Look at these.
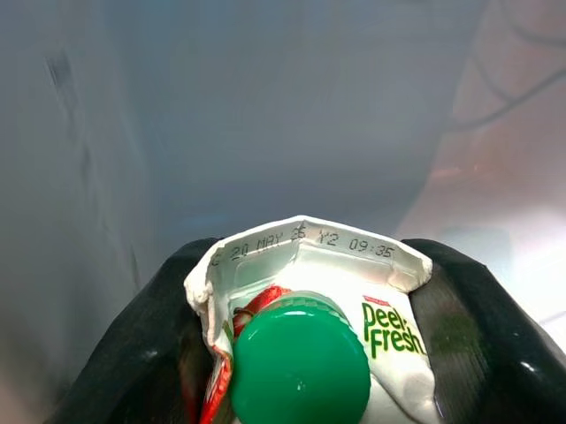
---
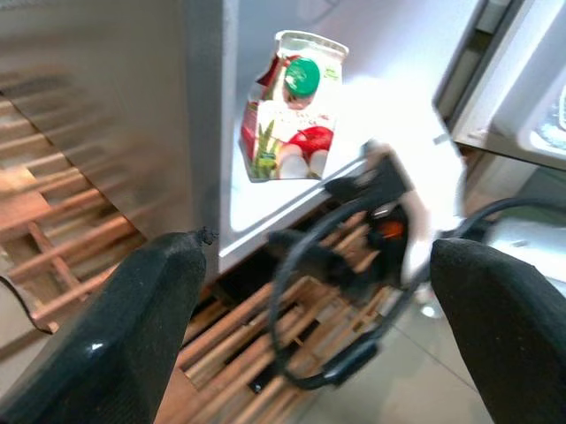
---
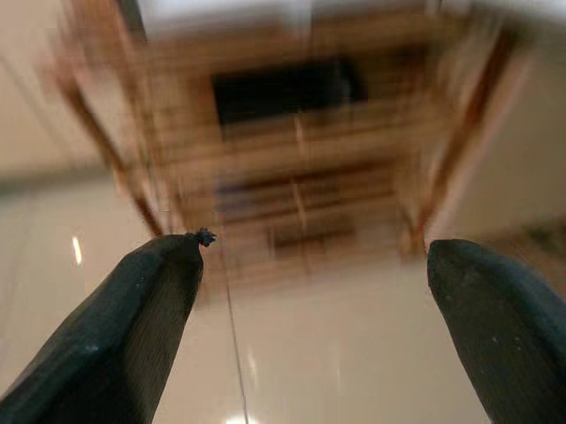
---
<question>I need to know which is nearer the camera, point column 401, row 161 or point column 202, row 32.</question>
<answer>point column 202, row 32</answer>
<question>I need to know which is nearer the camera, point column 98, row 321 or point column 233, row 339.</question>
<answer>point column 98, row 321</answer>
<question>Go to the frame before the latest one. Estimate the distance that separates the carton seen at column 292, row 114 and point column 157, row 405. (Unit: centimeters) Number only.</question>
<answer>25.0</answer>
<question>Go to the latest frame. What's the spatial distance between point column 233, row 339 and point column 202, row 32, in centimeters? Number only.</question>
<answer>66.5</answer>
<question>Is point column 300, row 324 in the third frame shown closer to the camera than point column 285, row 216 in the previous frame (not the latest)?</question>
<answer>nope</answer>
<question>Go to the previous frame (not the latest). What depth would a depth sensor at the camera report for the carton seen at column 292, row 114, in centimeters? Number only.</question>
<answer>28.9</answer>
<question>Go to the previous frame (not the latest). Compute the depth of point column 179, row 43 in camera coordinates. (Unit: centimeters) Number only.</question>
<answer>15.6</answer>
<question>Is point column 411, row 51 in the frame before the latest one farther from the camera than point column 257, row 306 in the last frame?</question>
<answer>nope</answer>
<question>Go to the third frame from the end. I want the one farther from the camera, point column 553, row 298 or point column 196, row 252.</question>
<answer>point column 553, row 298</answer>
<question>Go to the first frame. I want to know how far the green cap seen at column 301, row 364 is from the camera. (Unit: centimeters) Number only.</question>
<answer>6.4</answer>
